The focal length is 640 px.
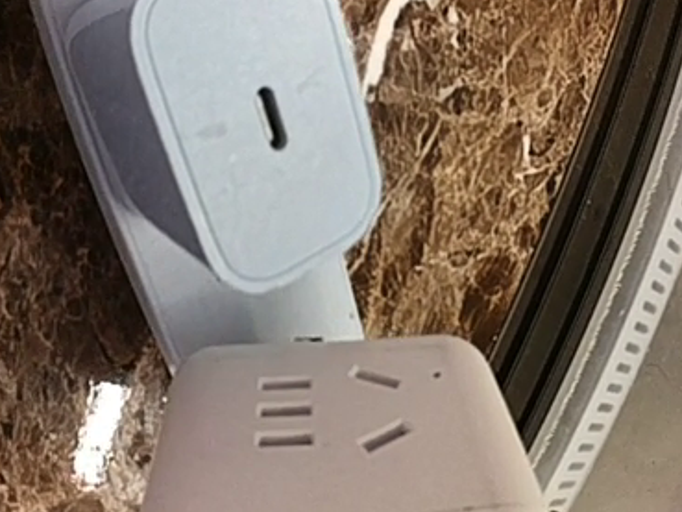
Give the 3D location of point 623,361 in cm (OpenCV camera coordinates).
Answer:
(14.0, 5.4, 29.1)

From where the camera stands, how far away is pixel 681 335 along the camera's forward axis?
328 mm

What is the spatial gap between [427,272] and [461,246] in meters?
0.01

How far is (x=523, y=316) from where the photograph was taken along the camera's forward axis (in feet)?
0.77

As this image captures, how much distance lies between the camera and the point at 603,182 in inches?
9.43

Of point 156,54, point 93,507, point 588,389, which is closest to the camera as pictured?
point 156,54

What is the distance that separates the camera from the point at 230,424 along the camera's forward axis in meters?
0.09

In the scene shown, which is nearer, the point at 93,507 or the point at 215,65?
the point at 215,65

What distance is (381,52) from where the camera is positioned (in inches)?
6.48

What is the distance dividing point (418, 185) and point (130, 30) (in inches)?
5.15

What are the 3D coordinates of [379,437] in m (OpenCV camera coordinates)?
(0.005, 0.025, 0.087)

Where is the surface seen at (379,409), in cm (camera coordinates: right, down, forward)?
(0.6, 2.3, 9.3)

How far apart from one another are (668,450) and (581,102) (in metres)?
0.28

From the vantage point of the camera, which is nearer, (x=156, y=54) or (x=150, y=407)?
(x=156, y=54)

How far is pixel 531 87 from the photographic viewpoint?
0.20 metres

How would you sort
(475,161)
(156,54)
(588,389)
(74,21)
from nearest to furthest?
(156,54)
(74,21)
(475,161)
(588,389)

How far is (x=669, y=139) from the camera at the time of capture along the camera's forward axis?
0.25 metres

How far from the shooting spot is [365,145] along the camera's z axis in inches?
3.30

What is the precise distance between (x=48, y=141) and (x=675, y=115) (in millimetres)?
254

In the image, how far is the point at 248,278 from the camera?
7.9 centimetres

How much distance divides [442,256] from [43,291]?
120 mm

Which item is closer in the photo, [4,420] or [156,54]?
[156,54]

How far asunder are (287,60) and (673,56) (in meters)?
0.24
